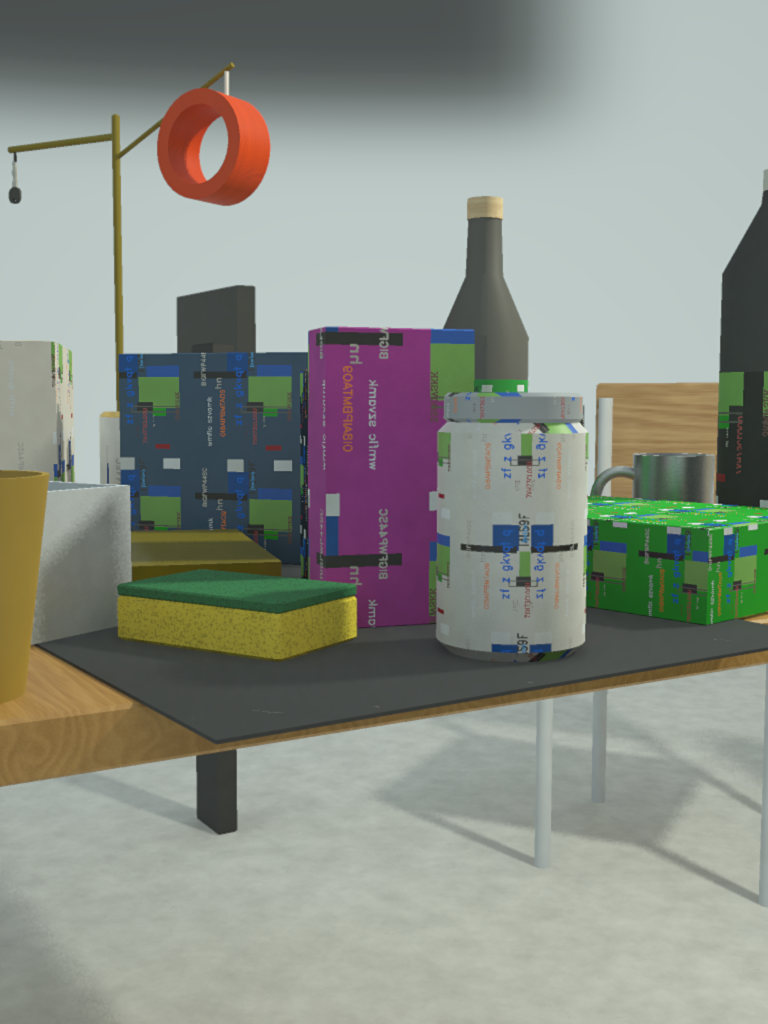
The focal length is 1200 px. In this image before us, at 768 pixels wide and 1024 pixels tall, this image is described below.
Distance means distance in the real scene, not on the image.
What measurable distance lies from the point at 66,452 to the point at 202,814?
138.0 cm

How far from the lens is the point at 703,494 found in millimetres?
996

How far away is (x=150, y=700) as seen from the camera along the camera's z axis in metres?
0.52

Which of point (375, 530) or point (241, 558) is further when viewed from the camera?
point (241, 558)

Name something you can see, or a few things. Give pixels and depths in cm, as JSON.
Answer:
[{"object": "sponge", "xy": [238, 613], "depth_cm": 60.4}, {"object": "jar", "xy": [512, 525], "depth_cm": 58.5}]

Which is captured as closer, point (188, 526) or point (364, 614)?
point (364, 614)

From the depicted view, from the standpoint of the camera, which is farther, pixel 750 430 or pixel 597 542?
pixel 750 430

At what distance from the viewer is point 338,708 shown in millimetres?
506

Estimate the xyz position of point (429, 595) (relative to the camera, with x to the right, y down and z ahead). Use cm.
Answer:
(2.6, 4.9, 69.6)

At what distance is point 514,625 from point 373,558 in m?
0.12

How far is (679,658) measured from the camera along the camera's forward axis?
1.992 feet

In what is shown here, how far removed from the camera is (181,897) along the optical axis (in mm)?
1962

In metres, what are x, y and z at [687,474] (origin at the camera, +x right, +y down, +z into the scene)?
(0.251, -0.031, 0.989)

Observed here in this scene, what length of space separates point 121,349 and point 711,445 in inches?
53.10

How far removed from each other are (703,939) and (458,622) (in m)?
1.42

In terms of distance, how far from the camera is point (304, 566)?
0.85 m

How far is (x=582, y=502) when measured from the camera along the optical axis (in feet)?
1.98

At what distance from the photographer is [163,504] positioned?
0.98 meters
